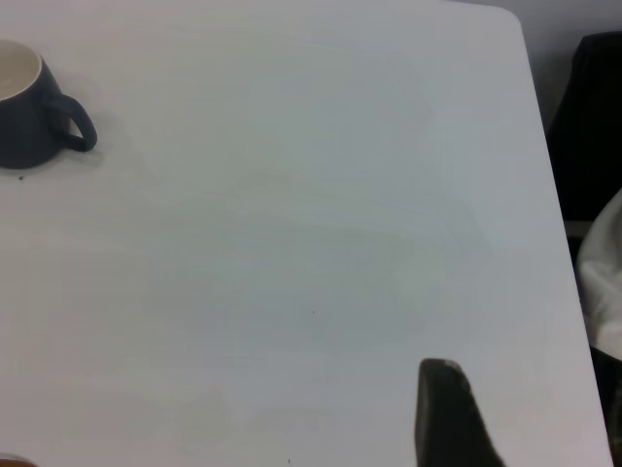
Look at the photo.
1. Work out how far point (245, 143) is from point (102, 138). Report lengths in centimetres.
14.1 centimetres
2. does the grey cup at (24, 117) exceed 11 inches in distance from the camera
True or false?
True
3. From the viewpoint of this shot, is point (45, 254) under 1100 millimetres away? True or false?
True
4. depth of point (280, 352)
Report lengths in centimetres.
49.4 centimetres
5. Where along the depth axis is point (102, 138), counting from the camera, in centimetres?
59.2 centimetres
